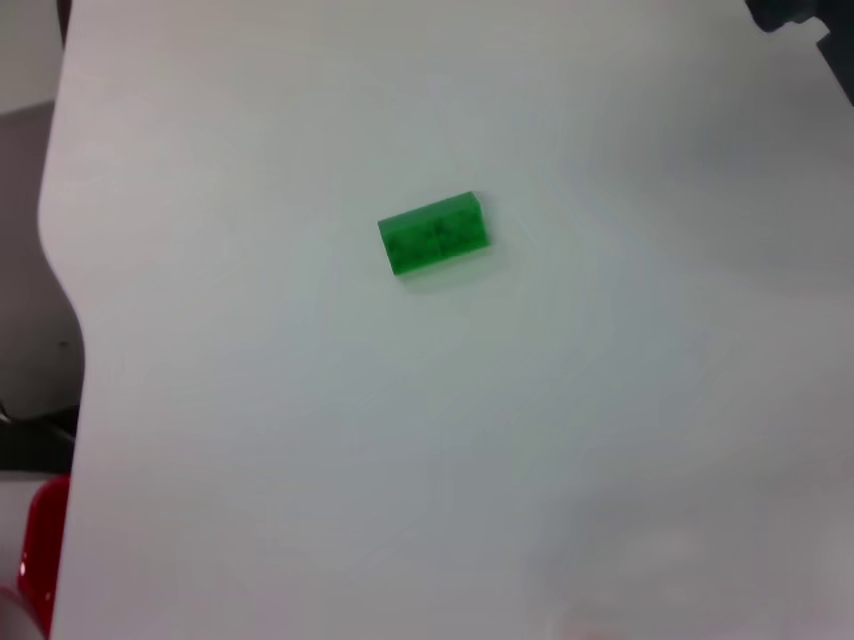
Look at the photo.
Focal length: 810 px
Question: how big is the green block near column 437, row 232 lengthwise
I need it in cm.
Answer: roughly 3.1 centimeters

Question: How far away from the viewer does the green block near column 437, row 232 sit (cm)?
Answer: roughly 24.6 centimeters

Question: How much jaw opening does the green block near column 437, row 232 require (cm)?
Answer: roughly 1.7 centimeters

